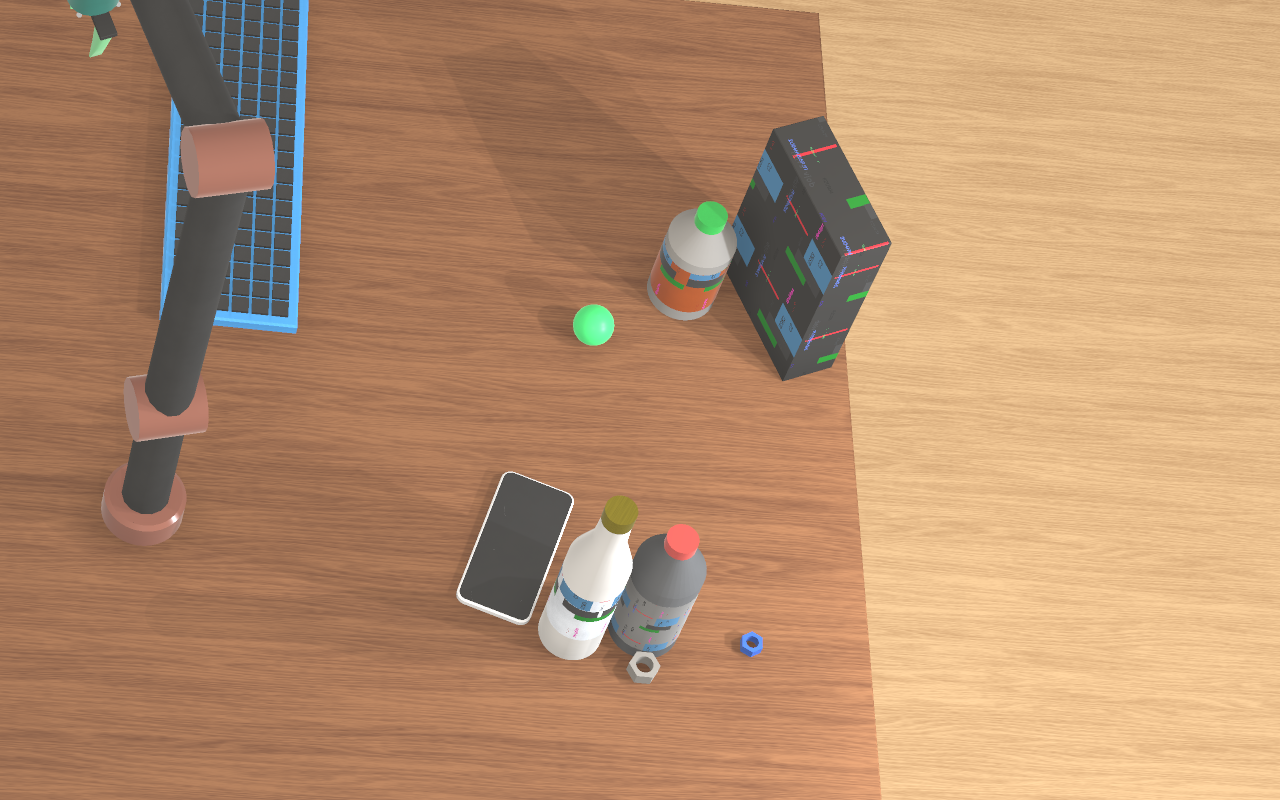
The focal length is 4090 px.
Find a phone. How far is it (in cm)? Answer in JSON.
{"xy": [515, 548], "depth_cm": 380.9}
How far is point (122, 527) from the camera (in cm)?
371.2
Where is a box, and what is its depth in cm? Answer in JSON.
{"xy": [805, 248], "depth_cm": 385.3}
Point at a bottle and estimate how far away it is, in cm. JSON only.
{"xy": [692, 262], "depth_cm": 390.8}
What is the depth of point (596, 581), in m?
3.648
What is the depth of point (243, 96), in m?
3.994
